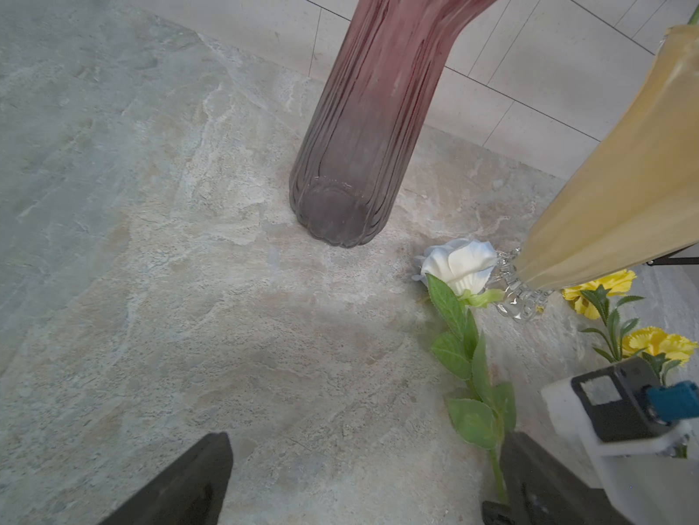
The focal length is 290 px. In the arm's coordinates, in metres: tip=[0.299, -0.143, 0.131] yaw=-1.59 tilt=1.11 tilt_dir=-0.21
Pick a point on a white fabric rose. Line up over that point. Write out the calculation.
White fabric rose: at (459, 261)
Spot straight below the gripper: (300, 465)
Gap right in the image: about 0.126 m
Gap up in the image: about 0.157 m
Image right, in the arm's axes = (cos(yaw), sin(yaw)) = (cos(-1.59), sin(-1.59)) = (-0.019, -1.000)
Image up, in the arm's axes = (-sin(yaw), cos(yaw)) = (1.000, -0.019)
Move = gap right * image right + gap up * image up = 0.126 * (-0.019, -1.000) + 0.157 * (1.000, -0.019) = (0.155, -0.129) m
Goal = tip + move = (0.299, -0.143) + (0.155, -0.129) = (0.454, -0.272) m
Length of the move = sqrt(0.155^2 + (-0.129)^2) = 0.202 m
Lined up to begin with (within 0.02 m)? 0.202 >= 0.02, so no
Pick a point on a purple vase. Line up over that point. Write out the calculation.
Purple vase: at (368, 117)
Spot straight below the gripper: (300, 465)
Gap right in the image: about 0.000 m
Gap up in the image: about 0.183 m
Image right, in the arm's axes = (cos(yaw), sin(yaw)) = (cos(-1.59), sin(-1.59)) = (-0.019, -1.000)
Image up, in the arm's axes = (-sin(yaw), cos(yaw)) = (1.000, -0.019)
Move = gap right * image right + gap up * image up = 0.000 * (-0.019, -1.000) + 0.183 * (1.000, -0.019) = (0.183, -0.003) m
Goal = tip + move = (0.299, -0.143) + (0.183, -0.003) = (0.482, -0.146) m
Length of the move = sqrt(0.183^2 + (-0.003)^2) = 0.183 m
Lined up to begin with (within 0.02 m)? 0.183 >= 0.02, so no
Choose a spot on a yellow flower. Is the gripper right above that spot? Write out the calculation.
Yellow flower: at (677, 347)
Spot straight below the gripper: (300, 465)
Gap right in the image: about 0.374 m
Gap up in the image: about 0.103 m
Image right, in the arm's axes = (cos(yaw), sin(yaw)) = (cos(-1.59), sin(-1.59)) = (-0.019, -1.000)
Image up, in the arm's axes = (-sin(yaw), cos(yaw)) = (1.000, -0.019)
Move = gap right * image right + gap up * image up = 0.374 * (-0.019, -1.000) + 0.103 * (1.000, -0.019) = (0.096, -0.376) m
Goal = tip + move = (0.299, -0.143) + (0.096, -0.376) = (0.395, -0.519) m
Length of the move = sqrt(0.096^2 + (-0.376)^2) = 0.388 m
Lined up (within 0.02 m)? 0.388 >= 0.02, so no
